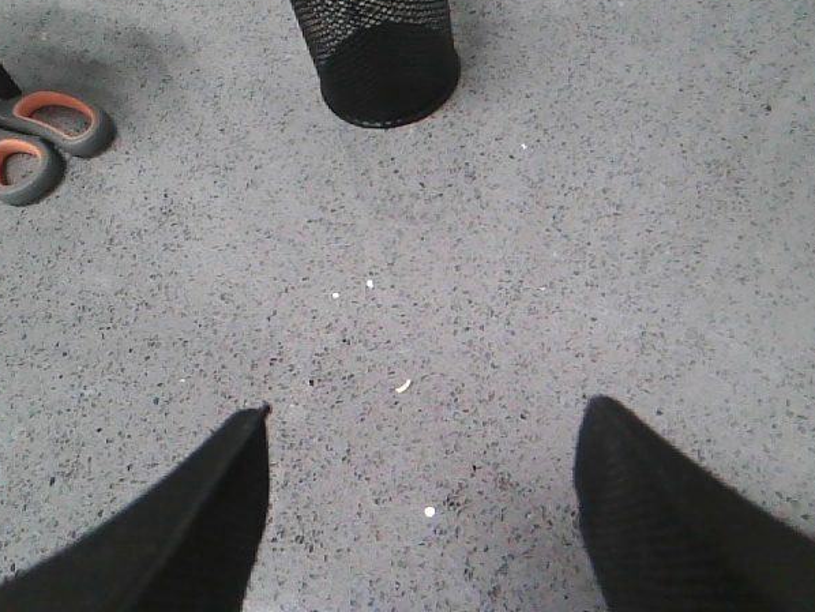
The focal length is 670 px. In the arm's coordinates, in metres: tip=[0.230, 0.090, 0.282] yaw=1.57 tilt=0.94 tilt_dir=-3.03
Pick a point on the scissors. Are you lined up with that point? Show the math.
Scissors: pixel (14, 134)
Where the gripper would land if it went straight down: (500, 586)
Offset right in the picture ≈ -0.262 m
Offset up in the picture ≈ 0.254 m
Picture right, in the arm's axes = (cos(yaw), sin(yaw)) = (cos(1.57), sin(1.57)) = (0.001, 1.000)
Picture up, in the arm's axes = (-sin(yaw), cos(yaw)) = (-1.000, 0.001)
Move = offset right × picture right + offset up × picture up = -0.262 × (0.001, 1.000) + 0.254 × (-1.000, 0.001) = (-0.254, -0.262) m
Target = tip + move = (0.230, 0.090) + (-0.254, -0.262) = (-0.024, -0.172) m
Length of the move = √((-0.254)² + (-0.262)²) = 0.365 m
Lined up (within 0.02 m)? 0.365 ≥ 0.02, so no
